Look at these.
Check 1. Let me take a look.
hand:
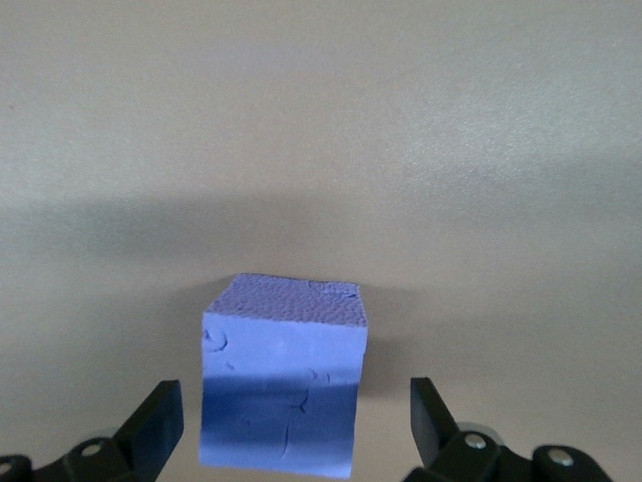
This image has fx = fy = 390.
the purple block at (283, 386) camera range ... 14cm
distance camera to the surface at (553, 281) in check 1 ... 19cm
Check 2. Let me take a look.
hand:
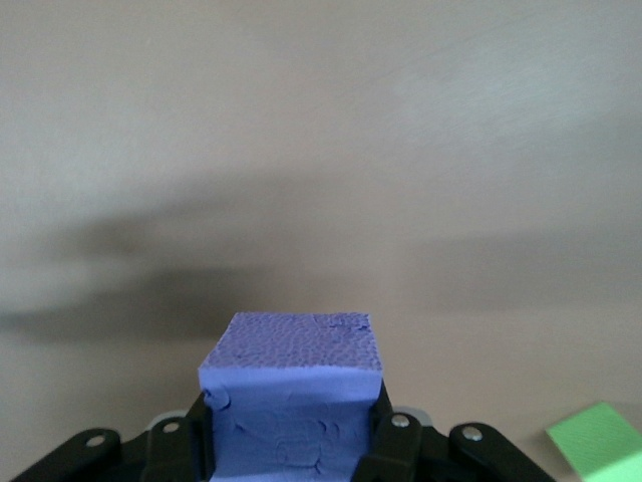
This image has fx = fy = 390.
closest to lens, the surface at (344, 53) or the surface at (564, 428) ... the surface at (344, 53)
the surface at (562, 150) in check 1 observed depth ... 18cm
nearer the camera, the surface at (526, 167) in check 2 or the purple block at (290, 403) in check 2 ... the purple block at (290, 403) in check 2
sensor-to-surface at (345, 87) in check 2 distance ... 31cm
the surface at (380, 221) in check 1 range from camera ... 19cm
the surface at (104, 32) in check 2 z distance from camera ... 31cm
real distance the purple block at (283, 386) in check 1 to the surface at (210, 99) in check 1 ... 13cm
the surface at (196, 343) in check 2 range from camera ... 37cm
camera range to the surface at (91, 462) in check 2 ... 10cm
